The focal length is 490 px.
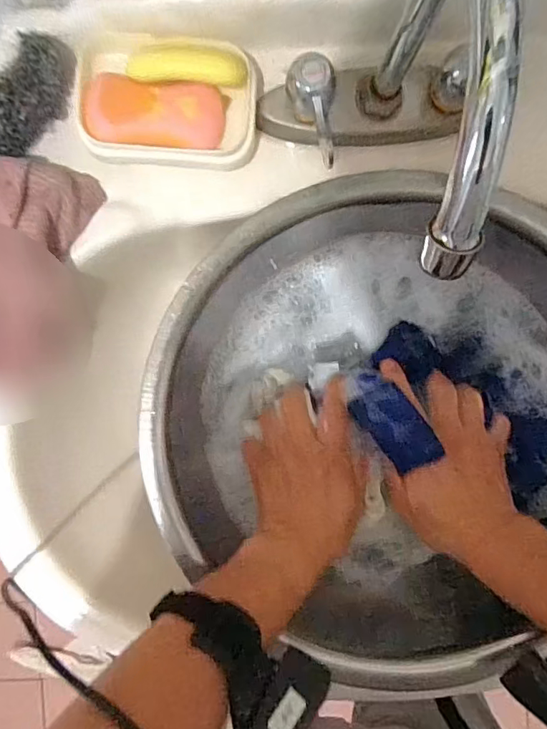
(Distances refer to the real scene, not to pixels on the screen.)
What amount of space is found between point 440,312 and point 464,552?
20.1cm

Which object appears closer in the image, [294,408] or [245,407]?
[294,408]

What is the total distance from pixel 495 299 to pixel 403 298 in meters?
0.081

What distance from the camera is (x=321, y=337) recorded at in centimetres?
45.5

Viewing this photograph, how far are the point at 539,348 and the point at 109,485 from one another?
0.413 m

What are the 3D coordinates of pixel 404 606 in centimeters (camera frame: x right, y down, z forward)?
(11.7, 21.5, 43.8)

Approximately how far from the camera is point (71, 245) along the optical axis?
373 millimetres

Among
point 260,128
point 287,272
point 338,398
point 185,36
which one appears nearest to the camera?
point 185,36

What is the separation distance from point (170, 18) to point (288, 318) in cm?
24.7

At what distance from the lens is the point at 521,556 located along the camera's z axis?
0.349 meters

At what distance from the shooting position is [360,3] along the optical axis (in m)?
0.328

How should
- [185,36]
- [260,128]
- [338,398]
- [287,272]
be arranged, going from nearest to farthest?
[185,36] → [260,128] → [338,398] → [287,272]

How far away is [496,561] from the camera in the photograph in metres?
0.354

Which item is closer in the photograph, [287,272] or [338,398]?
[338,398]

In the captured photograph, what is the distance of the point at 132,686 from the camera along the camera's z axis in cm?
26.6

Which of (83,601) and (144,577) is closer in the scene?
(83,601)

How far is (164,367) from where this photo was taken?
1.263 feet

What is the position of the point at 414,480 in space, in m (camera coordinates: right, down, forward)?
(0.114, 0.093, 0.396)

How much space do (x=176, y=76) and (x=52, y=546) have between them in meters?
0.375

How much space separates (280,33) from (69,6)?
0.475 feet

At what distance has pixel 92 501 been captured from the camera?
1.495ft

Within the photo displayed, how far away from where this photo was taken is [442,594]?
16.99 inches

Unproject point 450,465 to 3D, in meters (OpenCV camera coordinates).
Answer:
(0.139, 0.079, 0.388)
